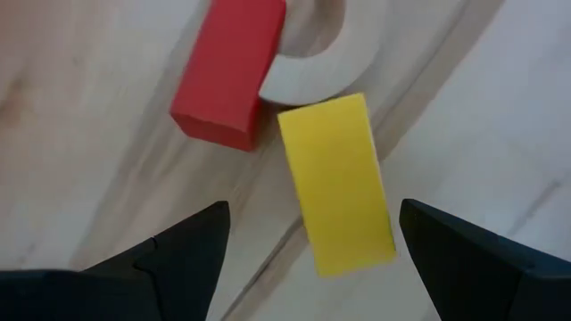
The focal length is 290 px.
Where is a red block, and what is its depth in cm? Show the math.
Pixel: (215, 108)
Edges: (190, 58), (265, 75)
Span in pixels = √((265 − 190)² + (75 − 58)²) = 77 px
Actual span ≈ 2.7 cm
Depth = focal length × actual span ÷ span in pixels = 290 × 2.7 ÷ 77 = 10.2 cm
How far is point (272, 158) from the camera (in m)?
0.131
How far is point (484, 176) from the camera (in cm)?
13.4
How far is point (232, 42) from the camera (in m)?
0.104
